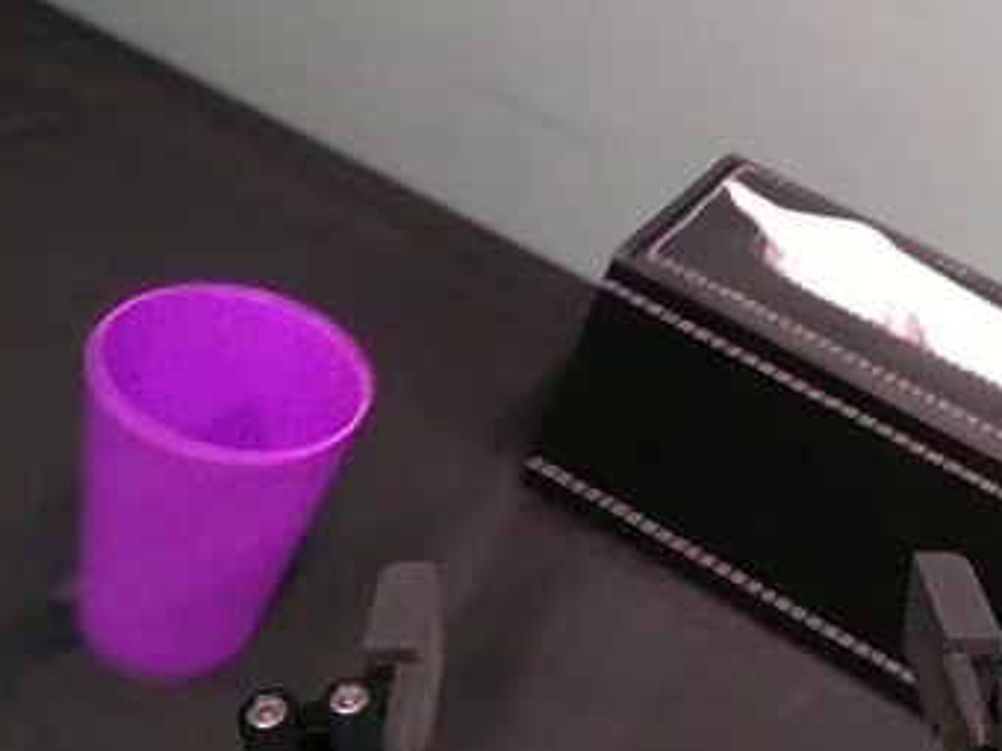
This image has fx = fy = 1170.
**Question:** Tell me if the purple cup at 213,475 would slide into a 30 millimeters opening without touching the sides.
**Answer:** nope

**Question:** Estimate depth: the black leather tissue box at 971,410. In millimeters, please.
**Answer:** It's about 343 millimeters away.

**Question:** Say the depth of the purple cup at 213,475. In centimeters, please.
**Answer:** Close to 24.4 centimeters.

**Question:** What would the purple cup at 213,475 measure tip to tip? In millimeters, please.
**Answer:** I'd put the purple cup at 213,475 at 94 millimeters.

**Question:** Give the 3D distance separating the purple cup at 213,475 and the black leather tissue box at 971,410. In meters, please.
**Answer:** Somewhere around 0.215 meters.

